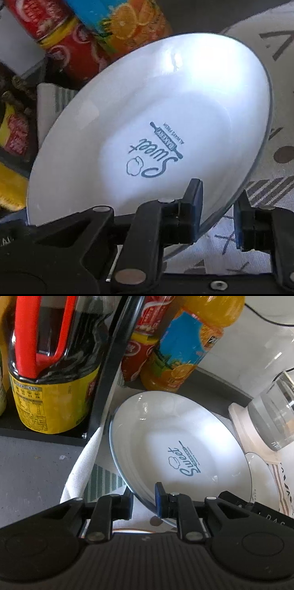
**Question:** At what distance from the camera does the spot at pixel (55, 97) appear? Give it in millimeters.
**Answer:** ~318 millimetres

**Question:** Less than 200 millimetres between the lens and the spot at pixel (78, 23)? Answer yes or no.
**Answer:** No

**Question:** I'm trying to figure out if the spot at pixel (257, 49) or the spot at pixel (70, 195) is closer to the camera. Which?
**Answer:** The spot at pixel (70, 195)

**Question:** I want to know how far the spot at pixel (267, 27) is from the spot at pixel (217, 129). Give it in millimeters.
**Answer:** ~169 millimetres

